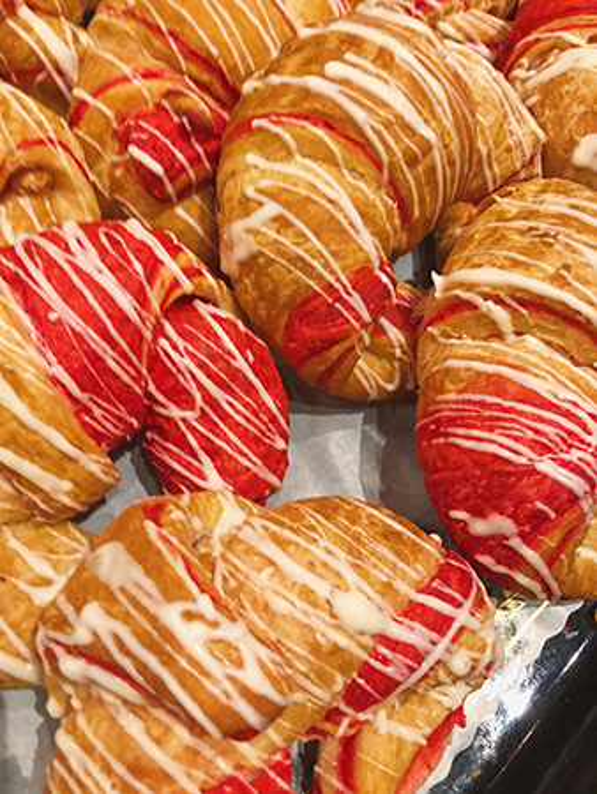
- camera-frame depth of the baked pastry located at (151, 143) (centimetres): 28.3
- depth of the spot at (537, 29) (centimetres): 31.2
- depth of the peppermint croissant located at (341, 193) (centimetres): 27.6
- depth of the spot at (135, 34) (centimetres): 29.4
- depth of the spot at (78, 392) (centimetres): 26.4
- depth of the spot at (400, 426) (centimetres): 33.7
